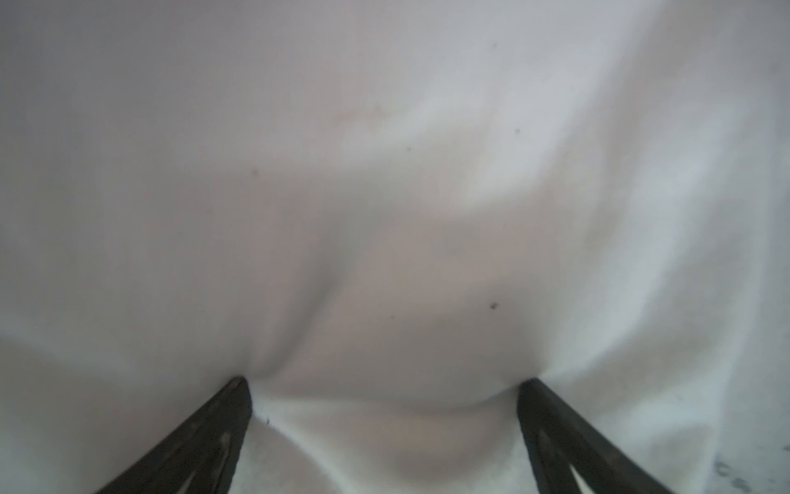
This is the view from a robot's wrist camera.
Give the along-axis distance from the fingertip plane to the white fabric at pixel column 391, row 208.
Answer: 24 mm forward.
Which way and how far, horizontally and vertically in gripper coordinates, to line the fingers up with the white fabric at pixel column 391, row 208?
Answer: 3 mm right, then 55 mm up.
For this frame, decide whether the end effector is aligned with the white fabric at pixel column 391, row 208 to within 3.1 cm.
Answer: No.
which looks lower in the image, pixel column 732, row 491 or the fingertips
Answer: Pixel column 732, row 491.
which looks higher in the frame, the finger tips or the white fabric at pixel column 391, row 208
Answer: The white fabric at pixel column 391, row 208.
